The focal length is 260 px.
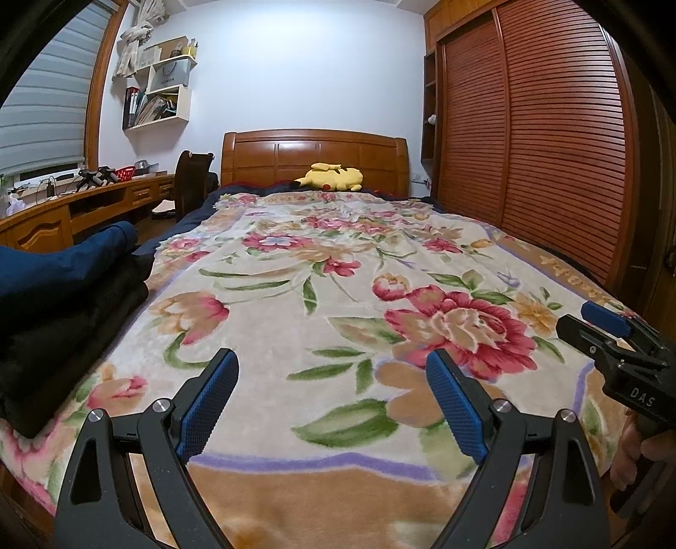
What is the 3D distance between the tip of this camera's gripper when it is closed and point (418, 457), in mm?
142

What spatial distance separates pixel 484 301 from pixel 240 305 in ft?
1.49

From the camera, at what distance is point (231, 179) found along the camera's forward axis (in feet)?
5.46

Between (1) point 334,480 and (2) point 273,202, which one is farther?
(2) point 273,202

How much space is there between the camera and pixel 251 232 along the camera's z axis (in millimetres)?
800

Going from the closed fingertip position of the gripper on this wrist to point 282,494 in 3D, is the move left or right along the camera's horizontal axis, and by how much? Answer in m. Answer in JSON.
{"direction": "left", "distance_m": 0.037}

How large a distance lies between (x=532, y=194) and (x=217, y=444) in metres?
1.23

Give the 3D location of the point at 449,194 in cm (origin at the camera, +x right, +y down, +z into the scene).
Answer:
(74.1, -57.1, 147.0)

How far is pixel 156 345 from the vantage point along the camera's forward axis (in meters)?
0.29

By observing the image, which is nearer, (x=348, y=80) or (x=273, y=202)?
(x=273, y=202)

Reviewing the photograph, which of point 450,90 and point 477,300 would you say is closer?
point 477,300

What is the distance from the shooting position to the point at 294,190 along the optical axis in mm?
1550

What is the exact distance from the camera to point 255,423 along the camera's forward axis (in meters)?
0.21

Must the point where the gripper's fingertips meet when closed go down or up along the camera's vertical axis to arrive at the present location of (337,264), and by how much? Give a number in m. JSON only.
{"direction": "up", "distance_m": 0.083}

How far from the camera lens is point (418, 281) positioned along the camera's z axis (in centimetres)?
53.8

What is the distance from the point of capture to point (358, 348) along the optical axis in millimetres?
329

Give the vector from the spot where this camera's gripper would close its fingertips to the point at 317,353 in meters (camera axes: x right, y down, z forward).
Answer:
(-0.018, 0.050, 0.185)

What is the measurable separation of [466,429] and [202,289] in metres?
0.47

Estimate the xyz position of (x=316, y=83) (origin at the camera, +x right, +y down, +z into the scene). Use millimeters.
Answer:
(-119, -1518, 1539)

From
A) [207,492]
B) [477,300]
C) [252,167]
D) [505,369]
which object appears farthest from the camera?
[252,167]

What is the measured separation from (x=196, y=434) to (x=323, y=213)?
1.17 m

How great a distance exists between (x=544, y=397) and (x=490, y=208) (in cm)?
115.5

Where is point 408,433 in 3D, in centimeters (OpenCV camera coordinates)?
(6.9, 13.5, 20.6)

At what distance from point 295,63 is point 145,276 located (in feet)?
6.48

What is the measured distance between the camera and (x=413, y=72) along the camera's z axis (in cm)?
153.7

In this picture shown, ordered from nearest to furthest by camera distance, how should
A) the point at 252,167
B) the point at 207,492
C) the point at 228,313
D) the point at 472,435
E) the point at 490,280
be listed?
the point at 472,435 < the point at 207,492 < the point at 228,313 < the point at 490,280 < the point at 252,167

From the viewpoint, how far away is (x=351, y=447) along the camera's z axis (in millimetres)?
192
